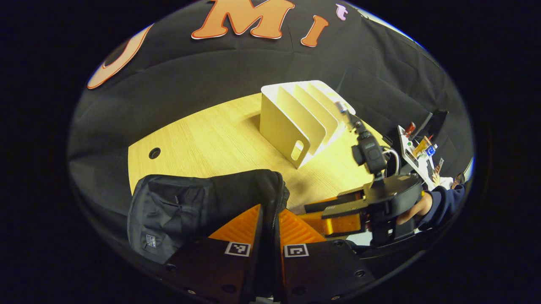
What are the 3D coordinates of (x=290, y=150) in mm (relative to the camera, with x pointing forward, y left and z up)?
(402, -66, 16)

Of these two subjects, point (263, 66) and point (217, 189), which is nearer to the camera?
point (217, 189)

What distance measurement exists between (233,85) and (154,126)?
42.9cm

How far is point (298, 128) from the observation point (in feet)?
1.07

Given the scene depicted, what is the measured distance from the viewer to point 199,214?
0.24m

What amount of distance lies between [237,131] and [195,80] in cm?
30.5

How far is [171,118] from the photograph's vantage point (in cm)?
47.7

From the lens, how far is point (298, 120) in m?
0.42

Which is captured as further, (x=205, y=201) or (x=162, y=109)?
(x=162, y=109)

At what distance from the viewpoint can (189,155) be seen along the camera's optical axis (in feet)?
1.33

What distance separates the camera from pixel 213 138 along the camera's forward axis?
1.525ft

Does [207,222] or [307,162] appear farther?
[307,162]

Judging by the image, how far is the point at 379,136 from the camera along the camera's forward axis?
24.18 inches

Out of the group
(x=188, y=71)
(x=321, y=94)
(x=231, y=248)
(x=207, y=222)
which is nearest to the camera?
(x=231, y=248)

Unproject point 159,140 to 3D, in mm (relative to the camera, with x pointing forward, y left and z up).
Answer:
(427, 459, 66)

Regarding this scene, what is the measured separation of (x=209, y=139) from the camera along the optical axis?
458 mm

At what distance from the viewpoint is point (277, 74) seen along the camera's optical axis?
623 millimetres

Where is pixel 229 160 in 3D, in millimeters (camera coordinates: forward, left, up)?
(413, 125, -21)

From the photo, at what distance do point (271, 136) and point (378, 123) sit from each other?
1265mm

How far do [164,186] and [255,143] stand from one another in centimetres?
33.4

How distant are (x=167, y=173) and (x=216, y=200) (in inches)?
9.21

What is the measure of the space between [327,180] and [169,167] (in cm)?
53.2

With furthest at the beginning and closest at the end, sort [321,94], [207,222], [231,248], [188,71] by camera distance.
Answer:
[321,94], [188,71], [207,222], [231,248]
